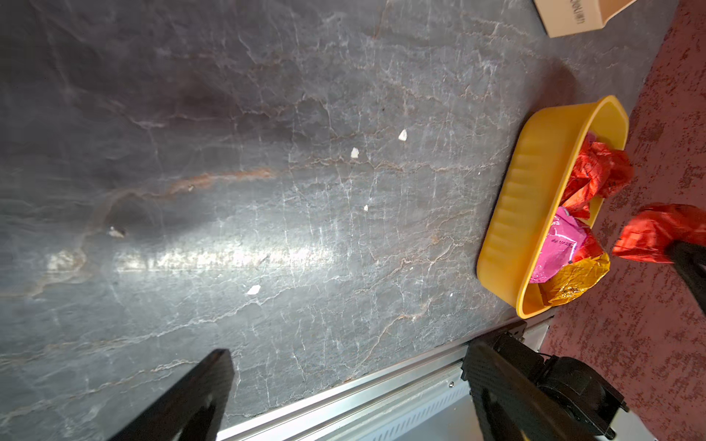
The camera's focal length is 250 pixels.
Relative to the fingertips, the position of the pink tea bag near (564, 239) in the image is higher.
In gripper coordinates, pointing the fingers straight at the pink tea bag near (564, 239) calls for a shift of 230 mm to the right and 50 mm down.
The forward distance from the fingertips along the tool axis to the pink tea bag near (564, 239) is 164 mm.
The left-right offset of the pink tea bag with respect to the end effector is 230 mm to the right.
